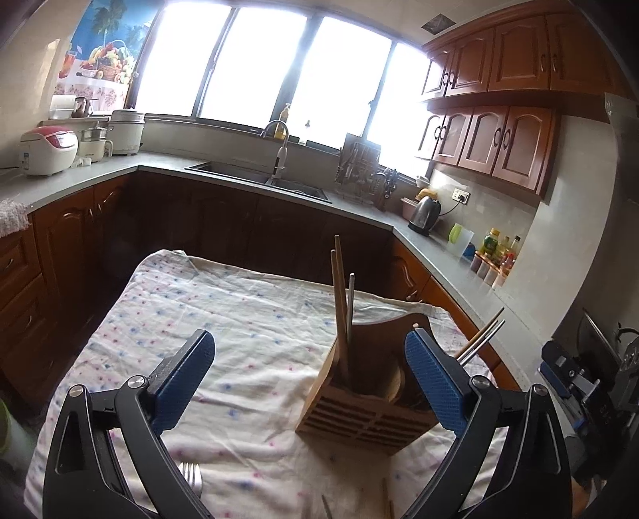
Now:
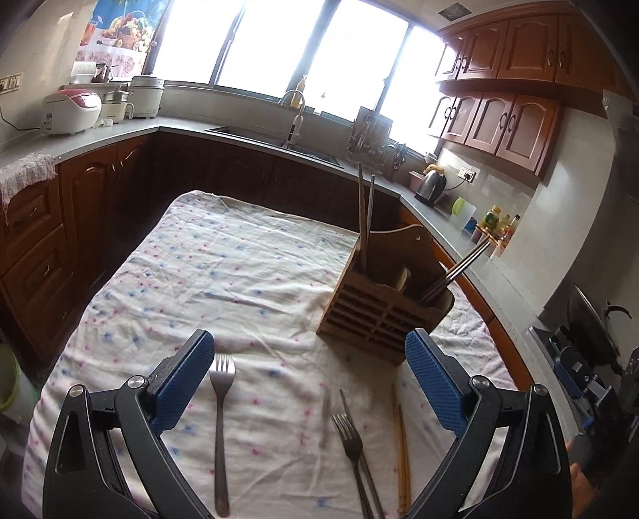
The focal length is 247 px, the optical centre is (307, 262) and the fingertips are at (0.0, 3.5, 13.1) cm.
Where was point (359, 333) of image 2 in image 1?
[343, 434]
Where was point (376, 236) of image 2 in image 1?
[360, 328]
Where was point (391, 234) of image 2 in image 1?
[379, 325]
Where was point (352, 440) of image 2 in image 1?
out of view
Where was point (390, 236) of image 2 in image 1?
[378, 327]
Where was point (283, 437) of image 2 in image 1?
out of view
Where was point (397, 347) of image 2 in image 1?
[390, 443]
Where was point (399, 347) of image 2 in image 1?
[392, 443]
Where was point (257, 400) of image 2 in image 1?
[229, 513]
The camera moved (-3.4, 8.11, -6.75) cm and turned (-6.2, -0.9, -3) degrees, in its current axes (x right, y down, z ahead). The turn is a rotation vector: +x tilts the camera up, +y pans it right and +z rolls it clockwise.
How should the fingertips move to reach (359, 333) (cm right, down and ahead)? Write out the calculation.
Match in image 1: (343, 434)
Lens distortion: too large to triangulate
Depth by eye ~ 32.8 cm
Right of the camera ~ 7.2 cm
Down from the camera ~ 9.9 cm
From the fingertips = (right, down, depth) - fingertips = (7.2, 9.9, 32.8) - (0.0, 3.5, 13.1) = (7.2, 6.4, 19.7) cm
Between the fingers? no
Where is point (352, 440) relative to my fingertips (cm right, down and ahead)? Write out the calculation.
Match in image 1: out of view, so can't triangulate
Depth by eye ~ 20.8 cm
Right of the camera ~ 4.8 cm
Down from the camera ~ 18.9 cm
From the fingertips = (right, down, depth) - fingertips = (4.8, 18.9, 20.8) - (0.0, 3.5, 13.1) = (4.8, 15.4, 7.7) cm
Between the fingers? no
